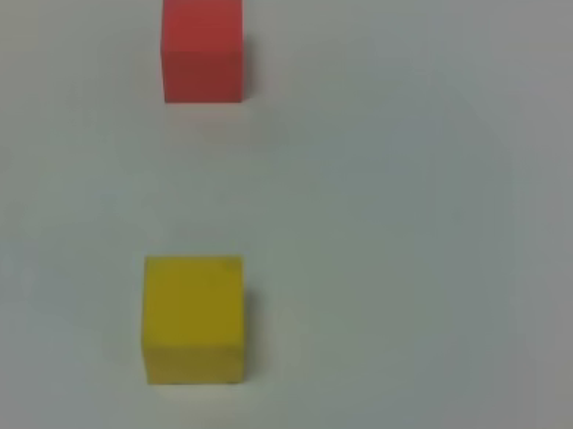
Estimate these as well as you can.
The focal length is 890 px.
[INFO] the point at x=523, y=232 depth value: 16.9 in.
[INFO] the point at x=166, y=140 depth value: 17.6 in.
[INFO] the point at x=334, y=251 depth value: 16.4 in.
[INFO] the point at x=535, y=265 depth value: 16.5 in.
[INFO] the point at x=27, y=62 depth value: 18.6 in.
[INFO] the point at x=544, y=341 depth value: 15.6 in.
